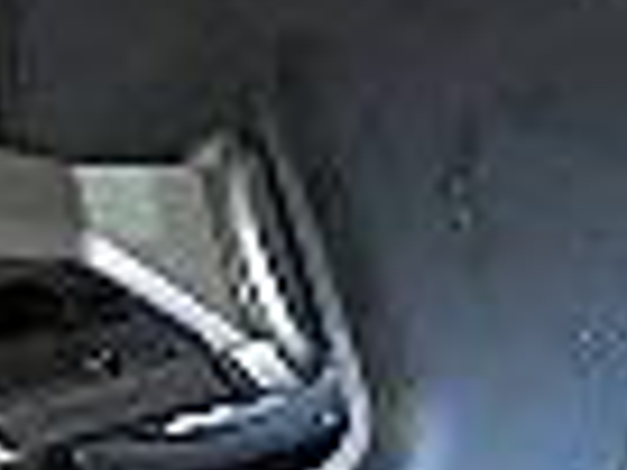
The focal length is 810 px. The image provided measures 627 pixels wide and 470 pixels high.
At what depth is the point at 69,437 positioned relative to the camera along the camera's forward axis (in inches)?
14.04

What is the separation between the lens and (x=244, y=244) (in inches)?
13.10

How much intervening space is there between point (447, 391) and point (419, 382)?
0.01 m

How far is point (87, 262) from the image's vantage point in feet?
0.87

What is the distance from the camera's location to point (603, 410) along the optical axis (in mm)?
368

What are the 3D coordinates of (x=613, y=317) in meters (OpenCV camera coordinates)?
(0.131, 0.037, 0.373)

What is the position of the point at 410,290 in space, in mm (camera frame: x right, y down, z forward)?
(46, 27, 398)

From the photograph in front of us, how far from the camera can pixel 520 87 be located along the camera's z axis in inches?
15.68

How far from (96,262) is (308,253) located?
132mm

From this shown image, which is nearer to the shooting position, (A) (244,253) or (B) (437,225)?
(A) (244,253)

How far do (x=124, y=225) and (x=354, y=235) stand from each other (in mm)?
159

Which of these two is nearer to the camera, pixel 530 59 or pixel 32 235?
pixel 32 235

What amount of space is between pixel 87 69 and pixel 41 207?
287 millimetres

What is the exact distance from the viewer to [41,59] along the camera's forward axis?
515 mm

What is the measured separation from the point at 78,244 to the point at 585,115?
248mm

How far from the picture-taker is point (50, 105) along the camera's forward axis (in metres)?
0.50

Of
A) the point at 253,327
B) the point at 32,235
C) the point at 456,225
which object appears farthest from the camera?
the point at 456,225

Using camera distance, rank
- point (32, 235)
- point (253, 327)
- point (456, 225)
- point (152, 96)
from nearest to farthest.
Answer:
point (32, 235) < point (253, 327) < point (456, 225) < point (152, 96)

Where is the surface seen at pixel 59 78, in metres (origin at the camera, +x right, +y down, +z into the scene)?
(-0.165, -0.102, 0.506)

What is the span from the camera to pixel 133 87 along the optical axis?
486mm

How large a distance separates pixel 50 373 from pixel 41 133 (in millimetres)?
306

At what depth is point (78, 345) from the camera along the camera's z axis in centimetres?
24.6

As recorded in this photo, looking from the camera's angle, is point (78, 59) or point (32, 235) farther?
point (78, 59)
